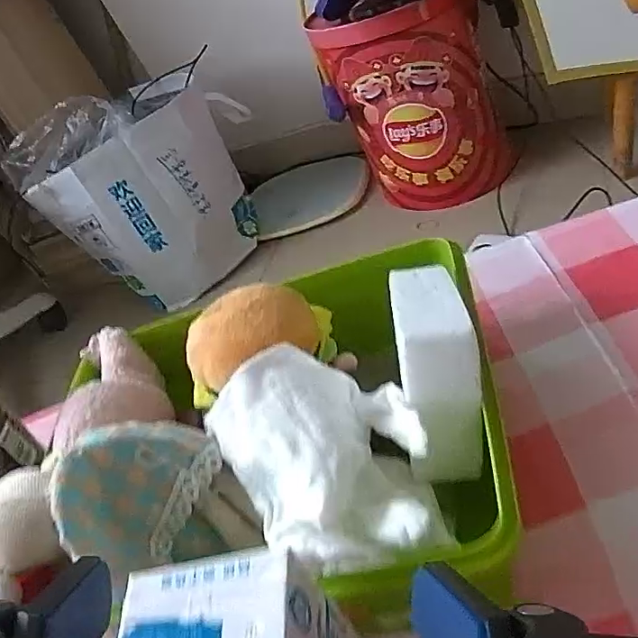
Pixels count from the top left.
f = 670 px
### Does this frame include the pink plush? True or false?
True.

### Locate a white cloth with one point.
(307, 448)

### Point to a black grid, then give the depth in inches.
No black grid visible.

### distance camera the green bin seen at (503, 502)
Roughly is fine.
9 in.

